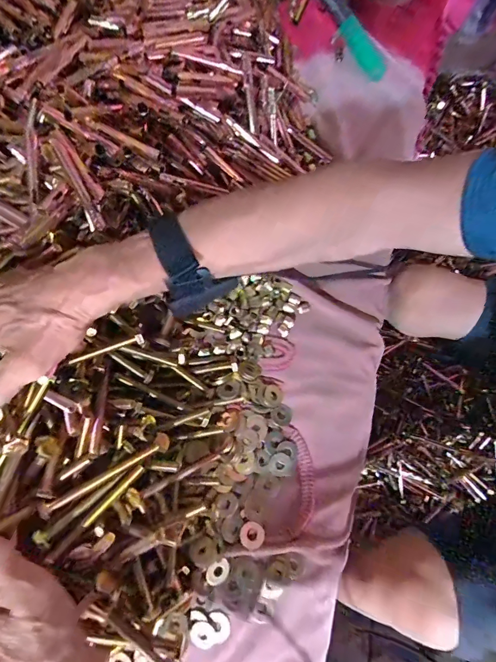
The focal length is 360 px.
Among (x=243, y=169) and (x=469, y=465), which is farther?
(x=469, y=465)

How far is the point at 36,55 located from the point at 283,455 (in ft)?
1.69

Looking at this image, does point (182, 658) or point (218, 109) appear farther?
point (218, 109)

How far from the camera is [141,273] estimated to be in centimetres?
27.7

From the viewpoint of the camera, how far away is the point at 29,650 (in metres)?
0.24

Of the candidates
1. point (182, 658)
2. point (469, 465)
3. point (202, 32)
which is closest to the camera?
point (182, 658)

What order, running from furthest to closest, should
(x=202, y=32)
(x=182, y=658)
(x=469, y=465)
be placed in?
(x=469, y=465)
(x=202, y=32)
(x=182, y=658)

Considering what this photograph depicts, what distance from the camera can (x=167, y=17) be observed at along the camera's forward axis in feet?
1.27

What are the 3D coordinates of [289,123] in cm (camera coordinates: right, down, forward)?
(5.3, -26.8, 47.0)

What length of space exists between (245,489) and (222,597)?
0.337 feet

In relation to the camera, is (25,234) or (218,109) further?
(218,109)

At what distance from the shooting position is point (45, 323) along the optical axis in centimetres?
28.2

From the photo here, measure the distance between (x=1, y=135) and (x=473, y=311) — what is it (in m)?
0.63

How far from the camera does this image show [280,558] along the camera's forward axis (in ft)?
1.21

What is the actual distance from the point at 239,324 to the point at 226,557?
241 millimetres

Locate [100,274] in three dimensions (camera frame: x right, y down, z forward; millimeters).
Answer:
(-113, -43, 280)

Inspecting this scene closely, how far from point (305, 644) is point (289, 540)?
0.10m

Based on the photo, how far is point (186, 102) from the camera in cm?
38.3

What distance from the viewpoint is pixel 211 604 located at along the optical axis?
362 mm

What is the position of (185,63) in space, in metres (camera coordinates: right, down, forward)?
(-0.065, -0.280, 0.381)

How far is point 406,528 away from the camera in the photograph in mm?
767

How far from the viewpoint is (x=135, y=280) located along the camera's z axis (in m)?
0.28

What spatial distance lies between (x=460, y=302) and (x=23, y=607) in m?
0.53
